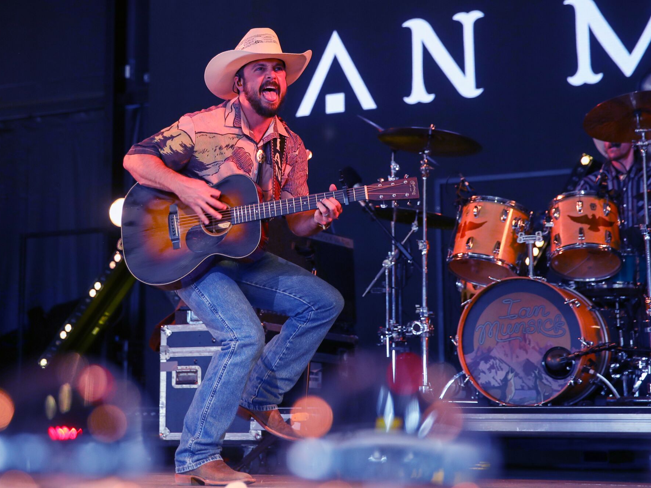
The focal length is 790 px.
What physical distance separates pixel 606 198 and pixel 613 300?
2.39ft

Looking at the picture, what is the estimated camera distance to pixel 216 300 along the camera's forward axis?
10.9ft

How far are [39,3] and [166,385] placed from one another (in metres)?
5.96

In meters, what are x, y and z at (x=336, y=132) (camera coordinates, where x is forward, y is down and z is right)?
(7.30, -1.03, 0.10)

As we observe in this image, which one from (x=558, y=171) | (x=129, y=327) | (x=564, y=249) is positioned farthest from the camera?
(x=129, y=327)

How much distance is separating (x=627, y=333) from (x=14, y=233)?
6.55m

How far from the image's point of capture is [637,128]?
16.3ft

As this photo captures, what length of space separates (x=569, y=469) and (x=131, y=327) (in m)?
5.01

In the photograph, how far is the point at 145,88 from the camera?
858 centimetres

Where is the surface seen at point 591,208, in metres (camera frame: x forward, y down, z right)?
(5.00, -0.22, 1.67)

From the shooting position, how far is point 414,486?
331 cm

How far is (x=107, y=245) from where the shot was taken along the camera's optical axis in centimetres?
839

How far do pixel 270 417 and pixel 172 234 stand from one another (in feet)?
3.07

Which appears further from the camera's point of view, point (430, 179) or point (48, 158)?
point (48, 158)

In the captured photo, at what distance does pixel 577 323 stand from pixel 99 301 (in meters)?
4.32

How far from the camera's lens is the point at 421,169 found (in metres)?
5.44

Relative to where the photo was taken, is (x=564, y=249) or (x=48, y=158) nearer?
(x=564, y=249)

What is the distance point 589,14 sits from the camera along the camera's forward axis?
6.48m

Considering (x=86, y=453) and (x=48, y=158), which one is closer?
(x=86, y=453)

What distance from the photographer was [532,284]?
4.75m

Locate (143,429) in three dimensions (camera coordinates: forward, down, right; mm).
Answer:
(6585, 1547, -1519)

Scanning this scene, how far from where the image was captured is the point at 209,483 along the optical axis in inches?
126

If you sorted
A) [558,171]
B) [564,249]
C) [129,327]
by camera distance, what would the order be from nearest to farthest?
[564,249] → [558,171] → [129,327]
